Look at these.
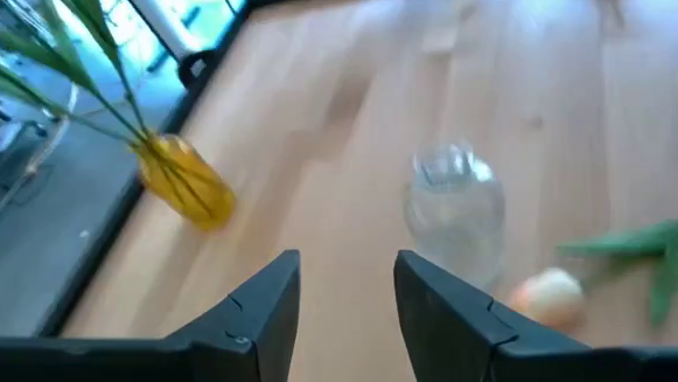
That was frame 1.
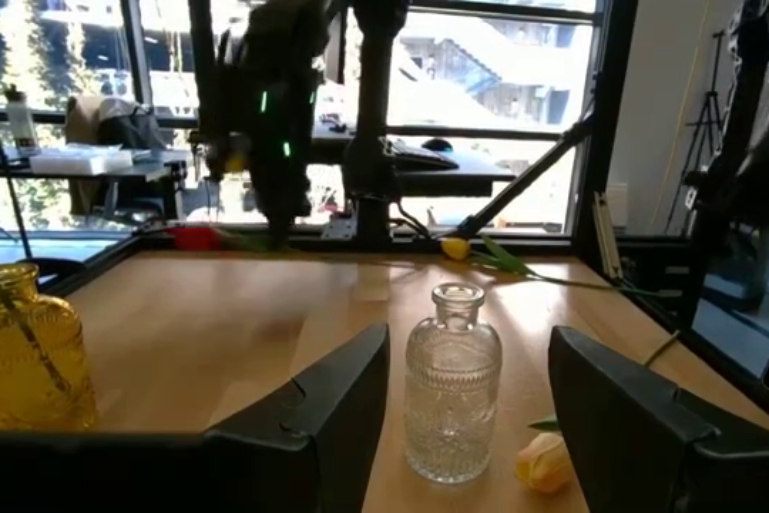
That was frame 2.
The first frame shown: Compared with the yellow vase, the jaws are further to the right in the image.
